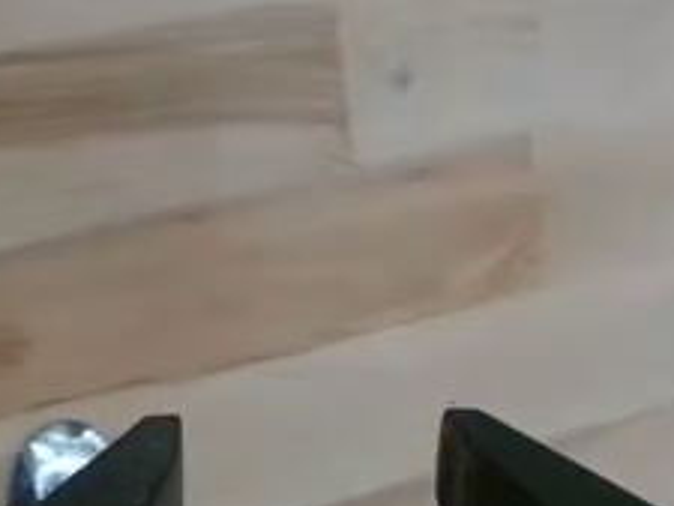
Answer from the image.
pixel (492, 49) distance from lens (millimetres): 253
distance camera to pixel (190, 255) (millimetres): 235
pixel (381, 342) camera range (millimetres): 256
camera range to pixel (85, 402) (millimetres): 232
pixel (151, 187) camera range (millimetres): 229
